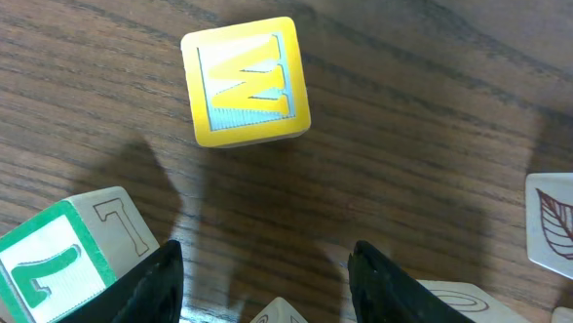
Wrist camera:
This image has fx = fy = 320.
Q1. Given that the cube seen at x=548, y=185 won't move, must the block seen at x=245, y=77 go left or right to reach it? Format: JSON
A1. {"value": "right"}

Q2. In this photo, which way must the block seen at x=245, y=77 travel vertically to reach the cube seen at x=548, y=185: up or down? Format: JSON
A2. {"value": "down"}

